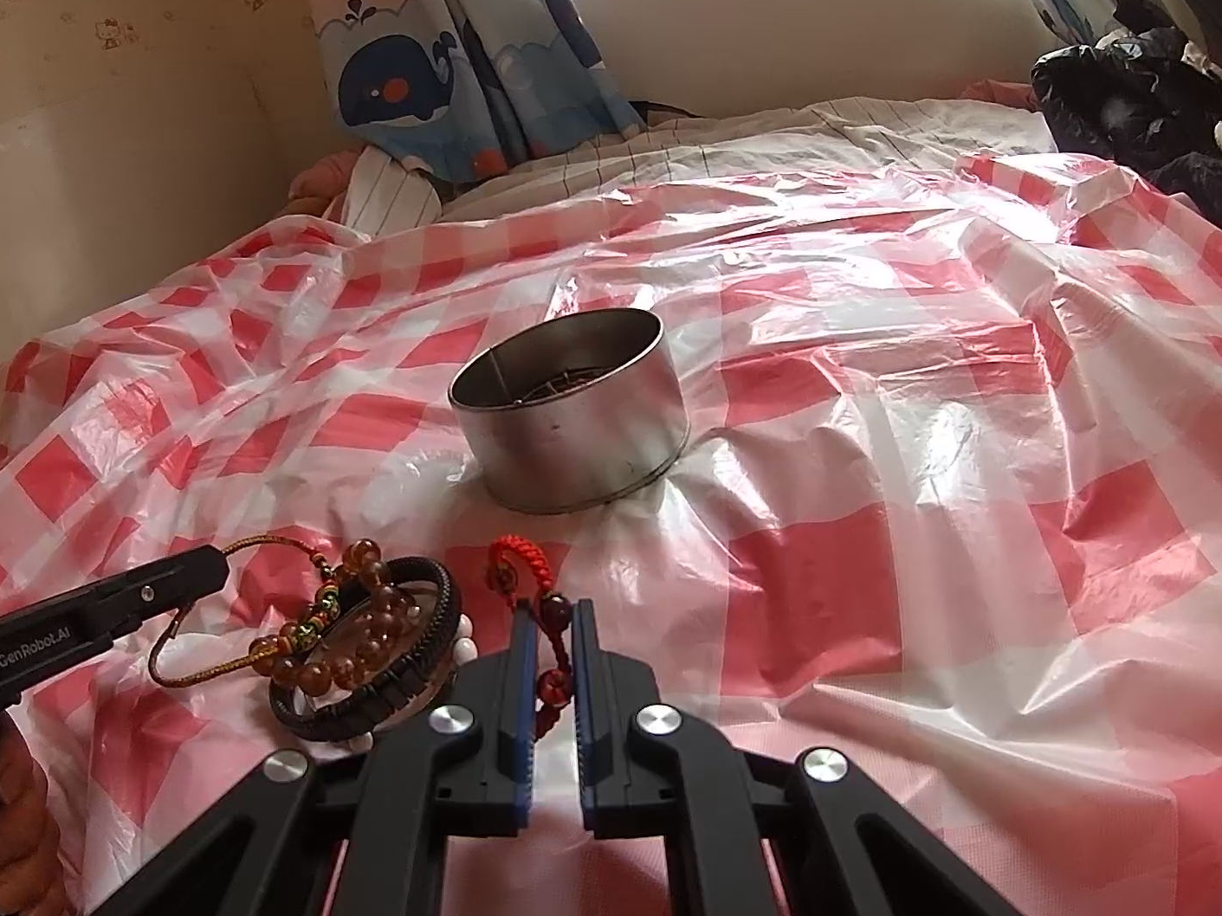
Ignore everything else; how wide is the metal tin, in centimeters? 8.8
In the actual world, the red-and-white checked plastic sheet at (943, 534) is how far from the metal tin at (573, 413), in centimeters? 13.3
